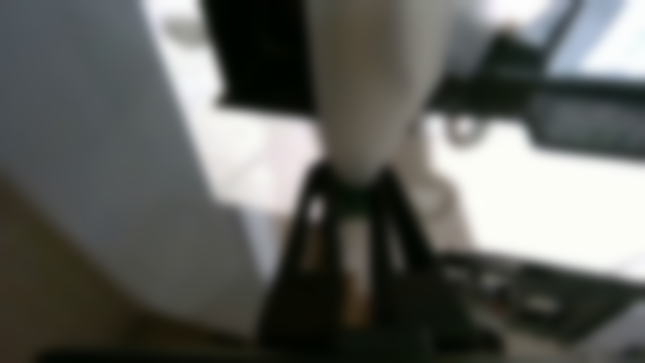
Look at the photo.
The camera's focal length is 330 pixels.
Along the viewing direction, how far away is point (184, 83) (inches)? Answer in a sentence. It's 8.0in away.
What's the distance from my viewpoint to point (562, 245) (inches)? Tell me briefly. Somewhere near 8.8in.
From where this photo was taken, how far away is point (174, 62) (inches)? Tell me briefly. Maybe 7.6in.
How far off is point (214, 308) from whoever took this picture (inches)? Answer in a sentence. That's 51.1in.
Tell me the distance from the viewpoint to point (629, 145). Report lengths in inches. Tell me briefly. Estimated at 4.5in.
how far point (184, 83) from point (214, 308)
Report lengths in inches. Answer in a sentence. They're about 50.0in apart.
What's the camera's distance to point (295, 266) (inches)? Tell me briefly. Maybe 3.5in.
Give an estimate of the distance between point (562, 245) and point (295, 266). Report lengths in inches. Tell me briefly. Around 8.7in, point to point.
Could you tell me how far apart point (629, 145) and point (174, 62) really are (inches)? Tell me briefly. Straight line: 8.6in.
